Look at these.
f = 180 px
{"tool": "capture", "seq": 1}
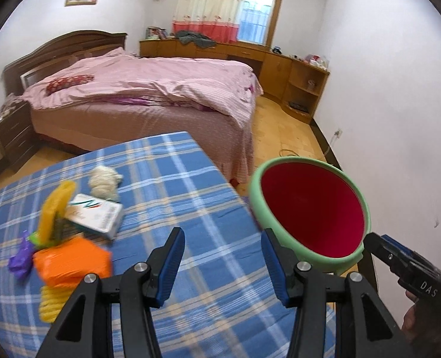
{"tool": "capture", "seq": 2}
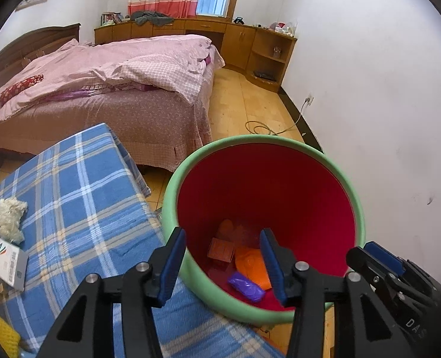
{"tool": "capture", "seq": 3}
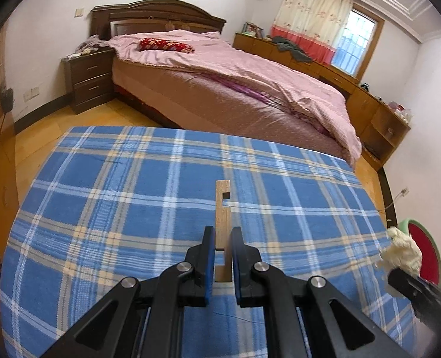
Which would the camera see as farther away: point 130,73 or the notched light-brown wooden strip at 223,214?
point 130,73
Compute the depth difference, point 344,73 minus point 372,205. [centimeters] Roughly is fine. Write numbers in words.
one hundred ninety-eight centimetres
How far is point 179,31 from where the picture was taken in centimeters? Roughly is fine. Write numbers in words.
one hundred fifty-two centimetres
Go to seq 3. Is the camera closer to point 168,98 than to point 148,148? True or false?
false
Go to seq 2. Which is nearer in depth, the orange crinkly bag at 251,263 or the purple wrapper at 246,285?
the purple wrapper
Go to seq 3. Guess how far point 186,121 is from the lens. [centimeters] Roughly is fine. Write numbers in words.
one hundred two centimetres
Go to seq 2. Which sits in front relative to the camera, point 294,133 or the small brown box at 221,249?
the small brown box at 221,249
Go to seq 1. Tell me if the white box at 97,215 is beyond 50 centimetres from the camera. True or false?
false
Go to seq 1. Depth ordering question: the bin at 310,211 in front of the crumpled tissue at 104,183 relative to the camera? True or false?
false
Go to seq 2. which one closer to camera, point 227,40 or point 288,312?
point 288,312
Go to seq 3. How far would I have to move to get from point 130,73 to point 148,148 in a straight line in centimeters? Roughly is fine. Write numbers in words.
one hundred twenty-eight centimetres
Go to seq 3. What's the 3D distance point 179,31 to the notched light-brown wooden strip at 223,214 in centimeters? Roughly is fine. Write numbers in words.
two hundred twenty-three centimetres
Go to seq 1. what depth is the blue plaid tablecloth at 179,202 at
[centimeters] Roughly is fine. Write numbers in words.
twenty-seven centimetres
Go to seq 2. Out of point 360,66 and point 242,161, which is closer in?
point 242,161
